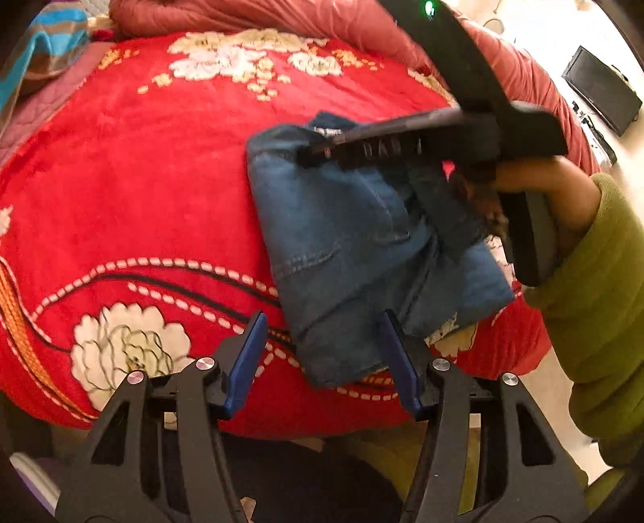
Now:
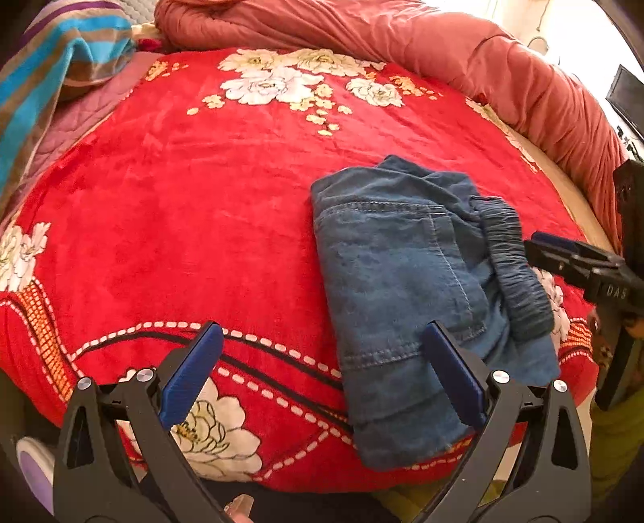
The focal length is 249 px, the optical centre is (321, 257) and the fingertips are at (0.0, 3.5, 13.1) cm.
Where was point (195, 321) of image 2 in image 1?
[142, 257]
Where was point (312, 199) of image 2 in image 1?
[247, 150]
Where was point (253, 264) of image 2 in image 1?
[196, 205]
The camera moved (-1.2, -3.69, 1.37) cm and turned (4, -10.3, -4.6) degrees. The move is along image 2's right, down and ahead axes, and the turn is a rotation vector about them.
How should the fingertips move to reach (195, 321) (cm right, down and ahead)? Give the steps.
Same point in image 1: (142, 257)
Lens distortion: too large to triangulate
Estimated depth ≈ 13.5 cm
Right of the camera ≈ -7.7 cm
Down from the camera ≈ 3.9 cm
From the fingertips = (right, down, depth) - fingertips = (-7.7, 3.9, 13.5) - (0.0, 3.5, 13.1) = (-7.7, 0.4, 0.4) cm
Between the fingers? no
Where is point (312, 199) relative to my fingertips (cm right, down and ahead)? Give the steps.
Same point in image 1: (247, 150)
Lens distortion: too large to triangulate
Estimated depth ≈ 18.7 cm
Right of the camera = (x - centre x) × depth / focal length = (312 - 321) × 18.7 / 249 = -0.7 cm
Down from the camera = (y - centre y) × depth / focal length = (199 - 257) × 18.7 / 249 = -4.4 cm
From the fingertips = (right, down, depth) - fingertips = (-0.7, -4.4, 18.7) - (0.0, 3.5, 13.1) = (-0.7, -7.9, 5.6) cm
Between the fingers? no
